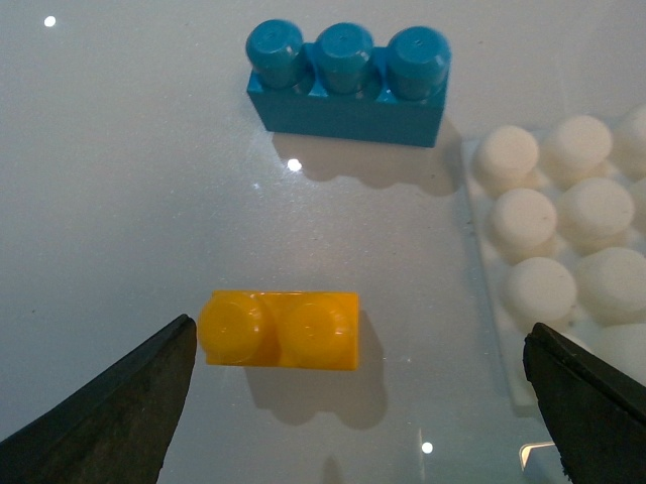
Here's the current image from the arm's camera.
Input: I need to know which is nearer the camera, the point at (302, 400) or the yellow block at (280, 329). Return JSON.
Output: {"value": "yellow block at (280, 329)"}
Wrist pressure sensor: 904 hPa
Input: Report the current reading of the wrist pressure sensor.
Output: The wrist pressure sensor reads 904 hPa.
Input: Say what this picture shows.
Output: An orange block and a blue block with round studs lie on a grey surface beside a larger white studded piece, with two dark gripper fingers reaching in from the bottom corners.
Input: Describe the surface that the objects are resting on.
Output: The objects are on a smooth, slightly glossy grey surface.
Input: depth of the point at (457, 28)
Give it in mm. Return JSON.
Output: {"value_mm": 235}
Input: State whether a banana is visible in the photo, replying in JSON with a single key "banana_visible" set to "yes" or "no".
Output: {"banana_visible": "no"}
